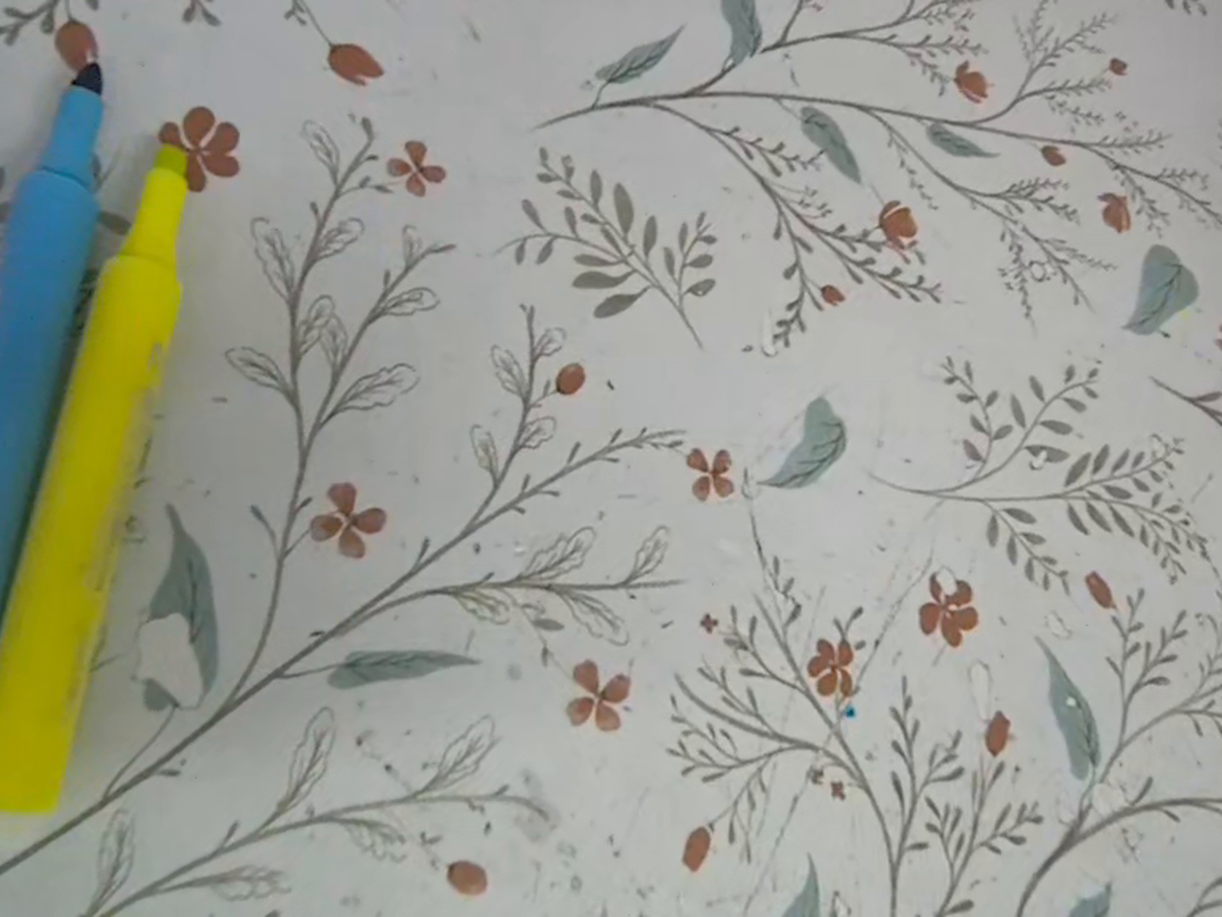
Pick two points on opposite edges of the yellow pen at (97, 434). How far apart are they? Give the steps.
Physical span ~ 11.7 cm
Endpoints: (3, 811), (169, 146)
Apparent span = sqrt((169 - 3)**2 + (811 - 146)**2) = 685 px
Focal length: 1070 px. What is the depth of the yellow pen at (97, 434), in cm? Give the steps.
Depth = focal length * physical span / apparent span = 1070 * 11.7 / 685 = 18.3 cm
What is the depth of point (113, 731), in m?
0.193
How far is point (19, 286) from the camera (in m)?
0.193
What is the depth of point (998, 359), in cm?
28.2
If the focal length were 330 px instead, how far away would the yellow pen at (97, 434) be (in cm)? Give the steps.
Depth = focal length * physical span / apparent span = 330 * 11.7 / 685 = 5.6 cm
